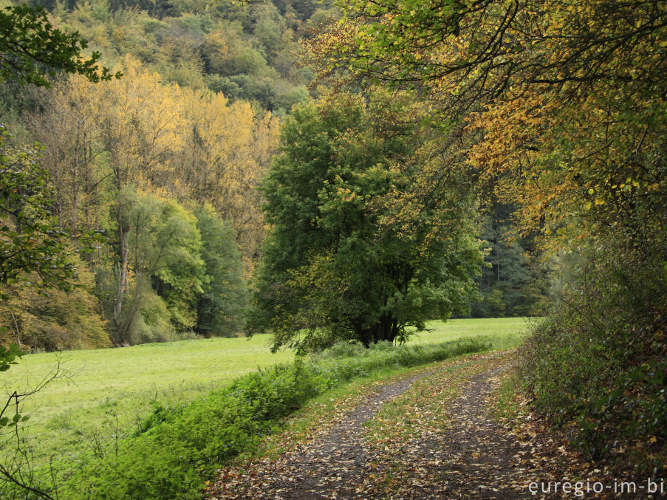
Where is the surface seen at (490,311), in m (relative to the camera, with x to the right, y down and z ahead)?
(20.33, 7.95, 62.10)

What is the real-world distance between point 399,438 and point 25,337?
103 ft

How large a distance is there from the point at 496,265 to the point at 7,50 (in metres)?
65.3

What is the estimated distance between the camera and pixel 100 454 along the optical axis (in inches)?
302

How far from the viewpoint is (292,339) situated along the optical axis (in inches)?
918

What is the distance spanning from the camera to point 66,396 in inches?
745

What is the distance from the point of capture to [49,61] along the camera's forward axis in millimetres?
5028

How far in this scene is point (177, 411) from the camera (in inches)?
397

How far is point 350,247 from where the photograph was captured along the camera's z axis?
20347 millimetres

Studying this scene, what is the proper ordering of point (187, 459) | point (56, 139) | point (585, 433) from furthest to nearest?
point (56, 139), point (187, 459), point (585, 433)

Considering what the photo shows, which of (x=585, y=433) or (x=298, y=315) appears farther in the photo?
(x=298, y=315)

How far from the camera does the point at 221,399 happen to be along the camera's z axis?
34.1 ft

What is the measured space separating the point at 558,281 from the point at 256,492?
16607mm

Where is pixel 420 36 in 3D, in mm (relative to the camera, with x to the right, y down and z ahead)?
(949, -2319, 5218)

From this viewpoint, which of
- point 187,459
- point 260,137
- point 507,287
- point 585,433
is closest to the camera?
point 585,433

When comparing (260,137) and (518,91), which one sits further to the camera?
(260,137)

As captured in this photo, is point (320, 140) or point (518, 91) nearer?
point (518, 91)

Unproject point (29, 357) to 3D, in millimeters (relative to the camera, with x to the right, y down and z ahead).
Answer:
(-17822, 6337, 28831)

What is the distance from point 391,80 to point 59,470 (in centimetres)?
842

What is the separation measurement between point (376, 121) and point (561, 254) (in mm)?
9275

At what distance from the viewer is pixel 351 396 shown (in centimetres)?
1317

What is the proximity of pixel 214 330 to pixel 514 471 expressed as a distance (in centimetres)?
4575

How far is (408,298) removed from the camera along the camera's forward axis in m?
19.9
